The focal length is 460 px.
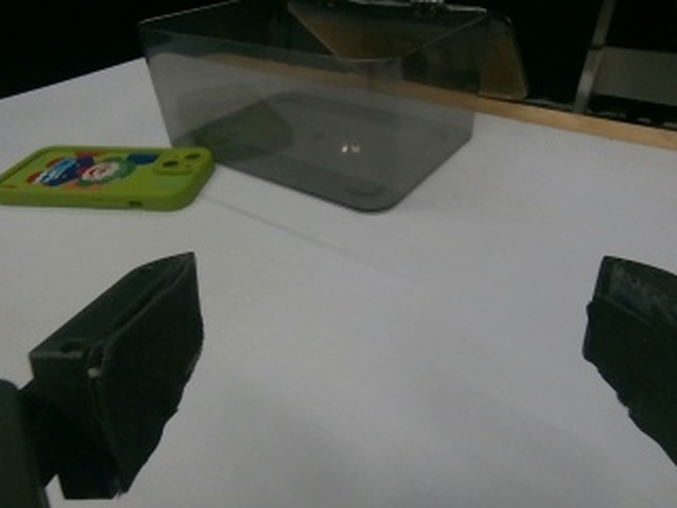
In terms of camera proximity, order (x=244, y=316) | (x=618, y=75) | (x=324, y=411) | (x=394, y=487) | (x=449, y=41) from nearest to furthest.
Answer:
1. (x=394, y=487)
2. (x=324, y=411)
3. (x=244, y=316)
4. (x=449, y=41)
5. (x=618, y=75)

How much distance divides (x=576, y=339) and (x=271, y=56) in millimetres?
232

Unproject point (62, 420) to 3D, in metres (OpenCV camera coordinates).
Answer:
(-0.037, 0.022, 0.062)

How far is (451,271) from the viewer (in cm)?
25.6

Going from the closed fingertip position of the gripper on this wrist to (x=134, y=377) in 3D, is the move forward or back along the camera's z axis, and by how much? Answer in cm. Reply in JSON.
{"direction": "back", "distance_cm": 4.5}

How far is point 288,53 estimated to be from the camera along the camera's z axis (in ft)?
0.892

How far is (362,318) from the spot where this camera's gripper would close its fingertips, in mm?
121

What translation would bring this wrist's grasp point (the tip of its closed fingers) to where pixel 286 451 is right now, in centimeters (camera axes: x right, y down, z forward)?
(-3.1, 7.0, 6.5)

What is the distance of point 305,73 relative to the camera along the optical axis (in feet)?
0.894

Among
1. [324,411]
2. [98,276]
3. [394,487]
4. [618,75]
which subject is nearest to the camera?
[394,487]

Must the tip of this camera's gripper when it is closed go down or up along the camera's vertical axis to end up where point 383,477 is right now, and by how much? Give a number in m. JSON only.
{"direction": "down", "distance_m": 0.075}

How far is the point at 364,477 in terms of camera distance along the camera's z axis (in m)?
0.168

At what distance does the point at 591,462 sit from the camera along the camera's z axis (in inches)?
6.59

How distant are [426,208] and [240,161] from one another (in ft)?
0.483

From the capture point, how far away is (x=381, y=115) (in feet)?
0.874

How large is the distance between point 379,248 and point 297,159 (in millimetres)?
90

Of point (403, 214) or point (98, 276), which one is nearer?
point (98, 276)

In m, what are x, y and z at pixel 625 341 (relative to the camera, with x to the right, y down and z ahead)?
(0.049, 0.015, 0.078)

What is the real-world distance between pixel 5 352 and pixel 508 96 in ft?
1.502

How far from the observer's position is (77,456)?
63 millimetres

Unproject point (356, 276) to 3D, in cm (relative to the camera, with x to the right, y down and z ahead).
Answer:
(1.0, 1.2, 25.6)

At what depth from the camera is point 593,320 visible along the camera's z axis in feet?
0.284

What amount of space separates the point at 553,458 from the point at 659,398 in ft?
0.379

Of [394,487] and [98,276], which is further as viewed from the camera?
[98,276]

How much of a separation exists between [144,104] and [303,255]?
1.092 feet

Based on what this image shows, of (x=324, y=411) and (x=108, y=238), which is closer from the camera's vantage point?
(x=324, y=411)

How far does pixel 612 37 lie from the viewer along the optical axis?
146.3cm
